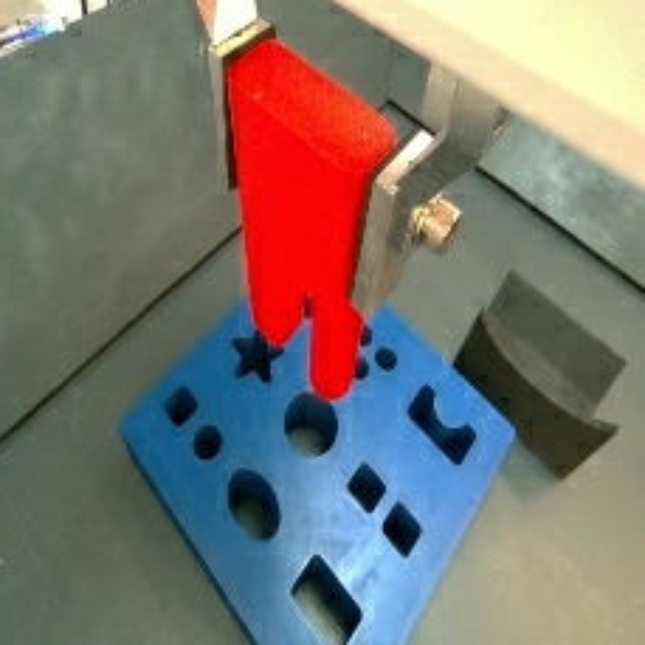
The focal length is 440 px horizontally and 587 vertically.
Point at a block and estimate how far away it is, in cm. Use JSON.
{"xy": [328, 528], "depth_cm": 31.8}
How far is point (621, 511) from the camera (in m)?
0.382
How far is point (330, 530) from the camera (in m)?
0.317
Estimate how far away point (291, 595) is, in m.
0.298
